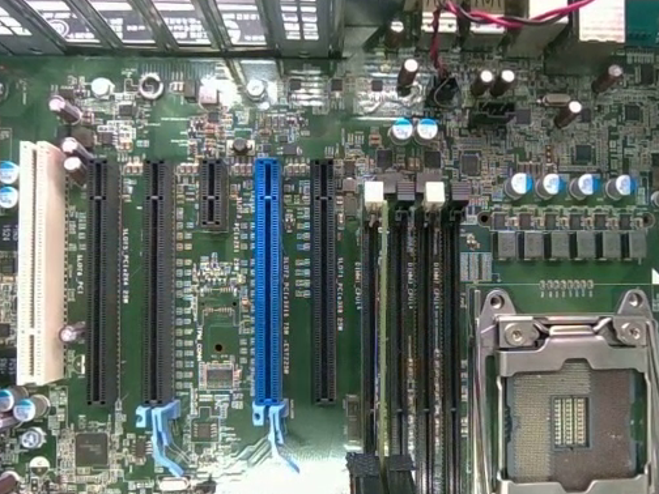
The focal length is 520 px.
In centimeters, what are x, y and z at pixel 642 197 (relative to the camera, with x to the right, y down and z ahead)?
(12.6, -2.0, 20.0)

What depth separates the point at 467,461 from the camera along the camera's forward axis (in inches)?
7.48

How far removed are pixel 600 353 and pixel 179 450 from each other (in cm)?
16.5

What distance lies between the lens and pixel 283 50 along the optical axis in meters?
0.202

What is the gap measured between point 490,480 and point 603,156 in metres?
0.135

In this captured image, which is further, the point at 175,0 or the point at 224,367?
the point at 224,367

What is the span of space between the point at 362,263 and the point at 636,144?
0.396 ft

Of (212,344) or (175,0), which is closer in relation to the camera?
(175,0)

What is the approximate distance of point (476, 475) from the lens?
189mm

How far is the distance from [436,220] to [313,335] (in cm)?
6.4

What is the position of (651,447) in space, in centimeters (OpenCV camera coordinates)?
(12.6, 7.8, 18.9)

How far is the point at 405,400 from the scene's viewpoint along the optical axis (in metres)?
0.192

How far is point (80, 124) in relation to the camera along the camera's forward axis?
0.204 m

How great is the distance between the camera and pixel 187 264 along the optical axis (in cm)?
19.9

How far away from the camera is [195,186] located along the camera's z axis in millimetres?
202

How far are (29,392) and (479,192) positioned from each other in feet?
0.611

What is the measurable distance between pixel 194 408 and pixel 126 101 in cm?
12.0

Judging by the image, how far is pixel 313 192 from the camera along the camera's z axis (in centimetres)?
19.9

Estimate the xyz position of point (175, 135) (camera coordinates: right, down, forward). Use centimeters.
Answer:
(-5.9, -4.3, 20.3)

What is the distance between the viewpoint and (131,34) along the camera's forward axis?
19.3 cm
